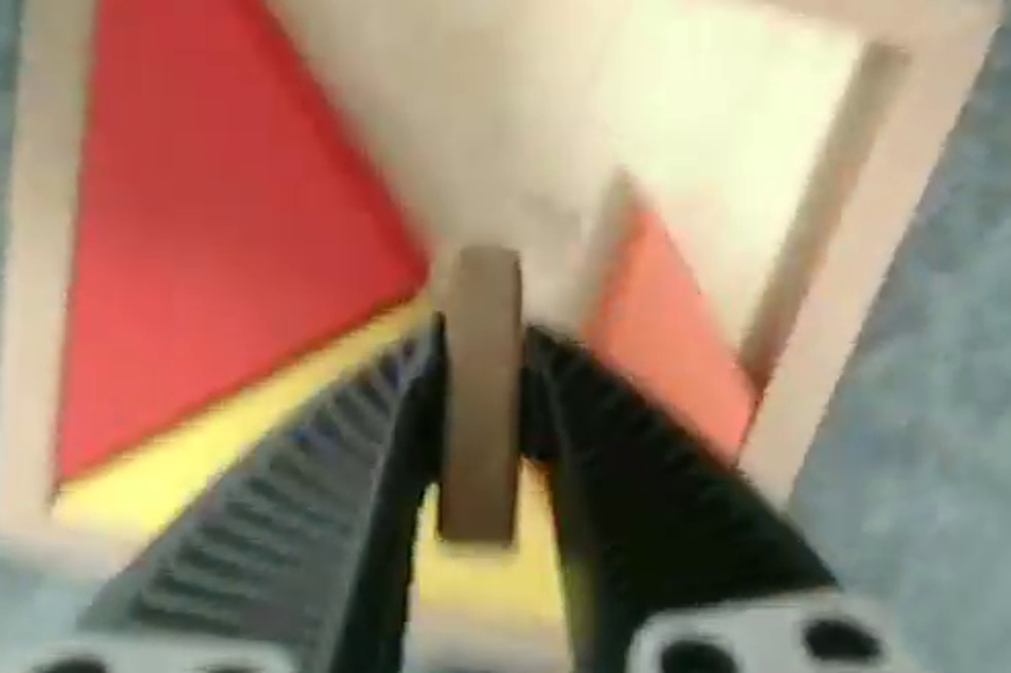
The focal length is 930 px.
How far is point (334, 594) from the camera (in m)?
0.079
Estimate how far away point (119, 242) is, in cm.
13.2
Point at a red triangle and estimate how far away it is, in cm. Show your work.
Location: (242, 234)
Endpoints: (85, 149), (376, 176)
Apparent size = sqrt((376 - 85)^2 + (176 - 149)^2) = 292 px
Physical size: about 3.9 cm
Depth = focal length * physical size / apparent size = 930 * 3.9 / 292 = 12.4 cm
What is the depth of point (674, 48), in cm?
12.5
